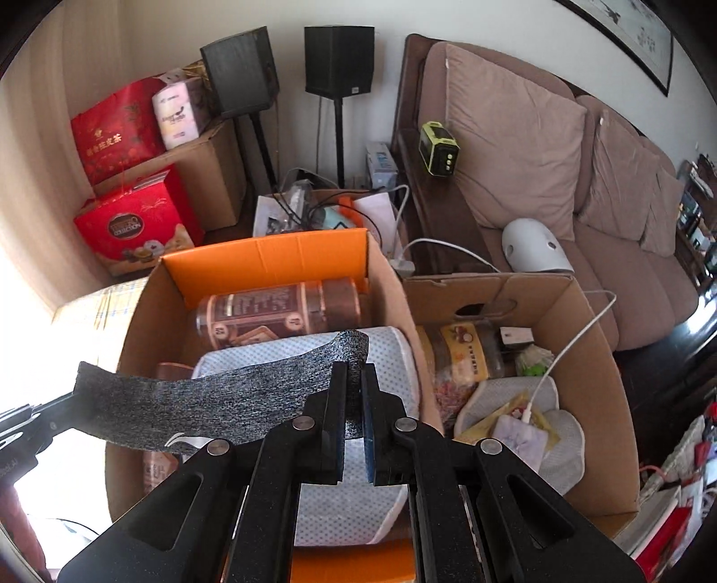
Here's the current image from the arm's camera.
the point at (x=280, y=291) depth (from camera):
0.25 meters
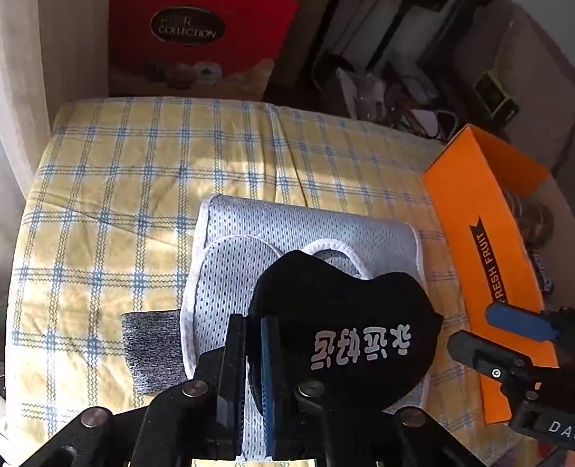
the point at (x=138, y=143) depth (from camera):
0.25 meters
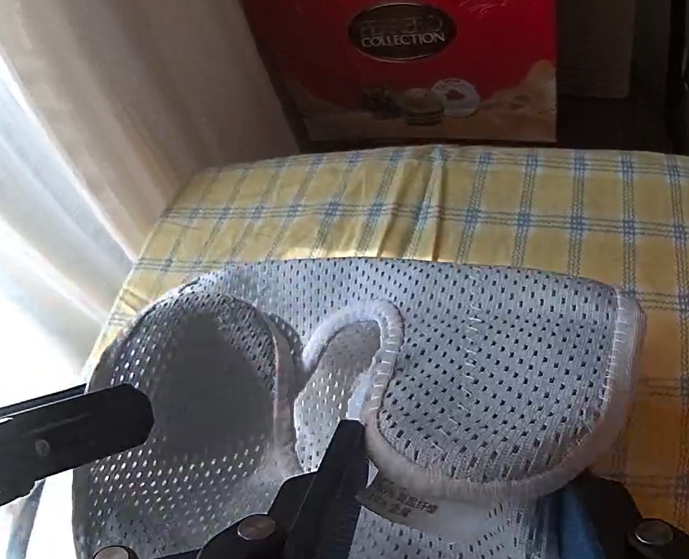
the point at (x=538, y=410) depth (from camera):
0.10 meters
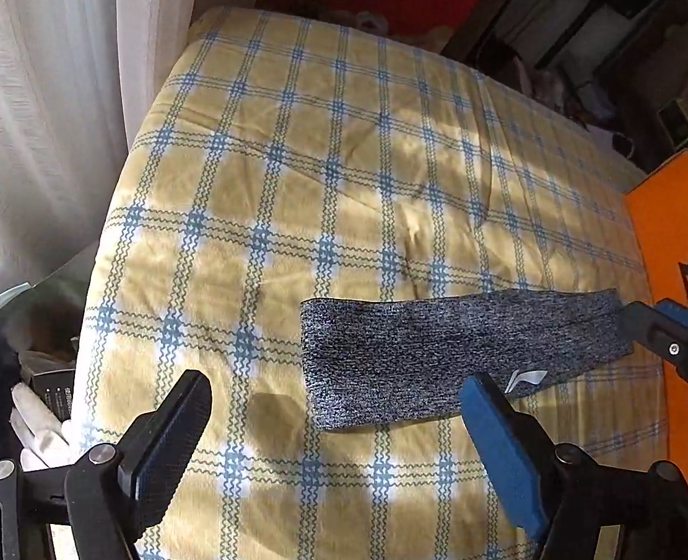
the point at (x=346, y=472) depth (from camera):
0.13 meters
